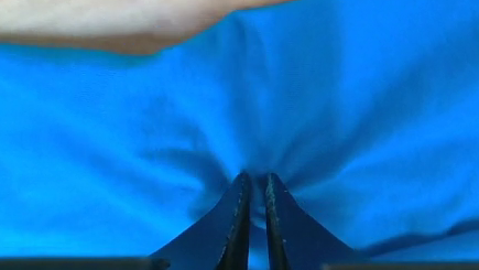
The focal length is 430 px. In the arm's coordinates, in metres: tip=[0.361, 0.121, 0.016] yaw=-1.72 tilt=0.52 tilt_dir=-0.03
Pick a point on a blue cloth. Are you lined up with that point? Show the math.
Blue cloth: at (432, 103)
Going straight down, the gripper lands at: (258, 189)
Gap right in the picture ≈ 0.053 m
Gap up in the picture ≈ 0.034 m
Picture right, in the arm's axes = (cos(yaw), sin(yaw)) = (cos(-1.72), sin(-1.72)) = (-0.149, -0.989)
Picture up, in the arm's axes = (-sin(yaw), cos(yaw)) = (0.989, -0.149)
Move = gap right × picture right + gap up × picture up = 0.053 × (-0.149, -0.989) + 0.034 × (0.989, -0.149) = (0.026, -0.057) m
New position = tip + move = (0.361, 0.121) + (0.026, -0.057) = (0.387, 0.064) m
Length of the move = √(0.026² + (-0.057)²) = 0.063 m
Lined up (within 0.02 m)? 0.063 ≥ 0.02, so no
